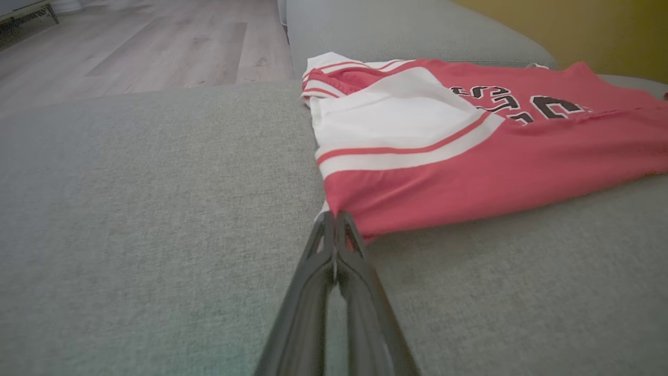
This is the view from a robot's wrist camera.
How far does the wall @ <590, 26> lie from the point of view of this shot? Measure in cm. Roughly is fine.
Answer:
Its depth is about 51 cm.
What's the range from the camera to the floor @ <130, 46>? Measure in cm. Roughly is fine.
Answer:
Close to 142 cm.
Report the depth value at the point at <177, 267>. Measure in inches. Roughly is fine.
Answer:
It's 5 in away.
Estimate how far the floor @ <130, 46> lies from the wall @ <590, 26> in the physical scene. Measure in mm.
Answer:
It comes to 2026 mm.
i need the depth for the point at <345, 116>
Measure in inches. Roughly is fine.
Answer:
The point at <345, 116> sits about 8 in away.
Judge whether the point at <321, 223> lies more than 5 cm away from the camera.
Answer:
yep
